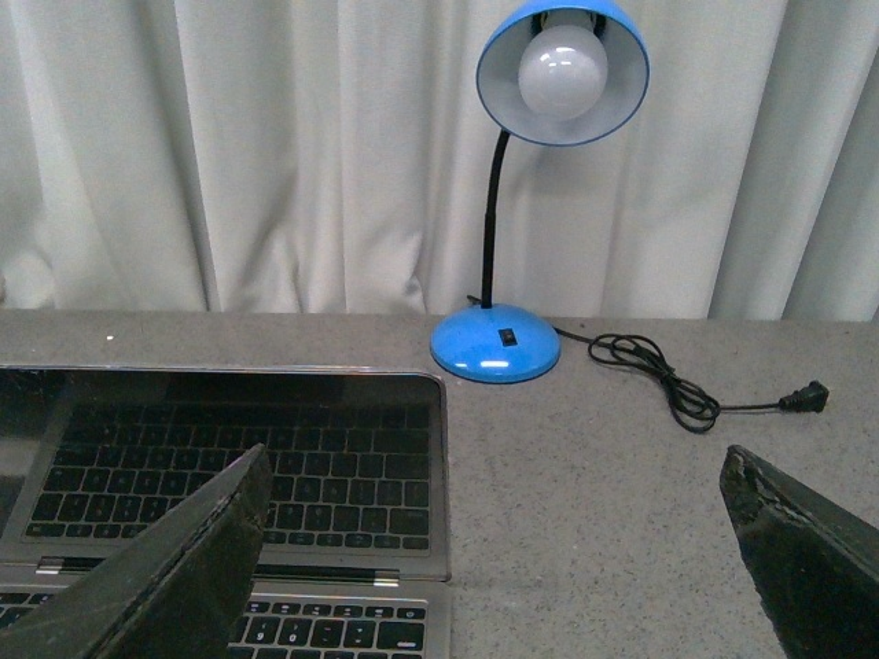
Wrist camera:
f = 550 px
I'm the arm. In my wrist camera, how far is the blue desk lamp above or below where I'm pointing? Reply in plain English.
Moving 4.3 centimetres up aligns it.
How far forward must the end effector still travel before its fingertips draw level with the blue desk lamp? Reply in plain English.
I'd say 32.5 centimetres.
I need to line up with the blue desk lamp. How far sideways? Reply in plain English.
Probably 7.3 centimetres to the right.
